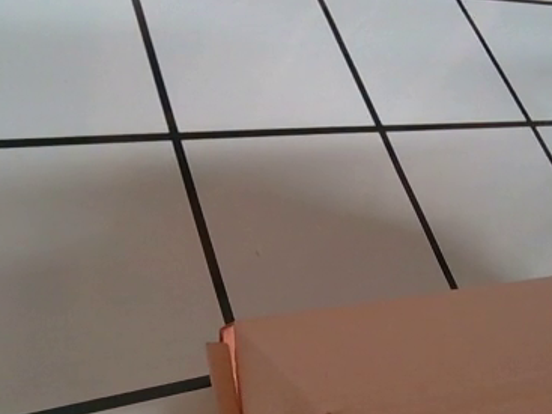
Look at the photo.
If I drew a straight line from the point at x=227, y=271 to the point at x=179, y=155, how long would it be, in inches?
2.1 inches

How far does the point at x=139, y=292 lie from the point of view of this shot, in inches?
7.9 inches

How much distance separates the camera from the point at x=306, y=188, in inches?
9.8 inches

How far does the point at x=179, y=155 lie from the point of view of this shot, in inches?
9.4 inches

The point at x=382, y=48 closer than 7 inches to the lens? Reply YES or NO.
NO

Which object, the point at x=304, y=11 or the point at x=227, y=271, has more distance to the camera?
the point at x=304, y=11

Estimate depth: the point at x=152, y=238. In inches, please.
8.4 inches

